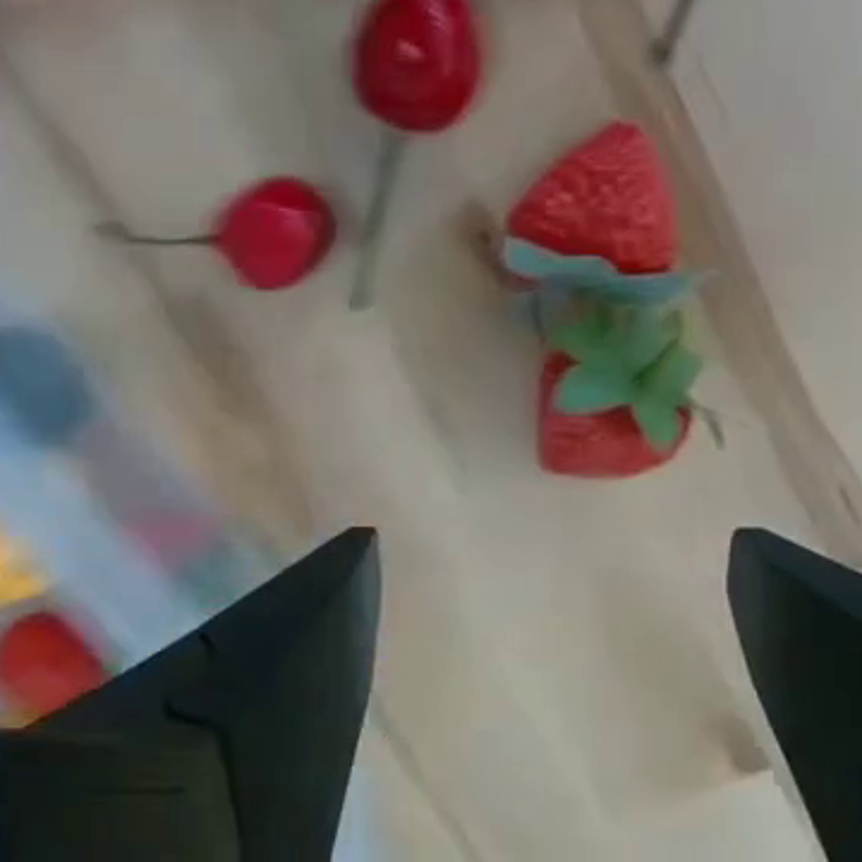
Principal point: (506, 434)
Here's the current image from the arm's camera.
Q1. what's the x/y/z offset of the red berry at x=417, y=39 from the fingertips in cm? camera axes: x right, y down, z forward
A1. -2.6, -8.9, 3.0

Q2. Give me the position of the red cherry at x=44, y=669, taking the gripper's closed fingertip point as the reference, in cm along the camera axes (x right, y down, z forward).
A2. -11.6, 3.6, 7.0

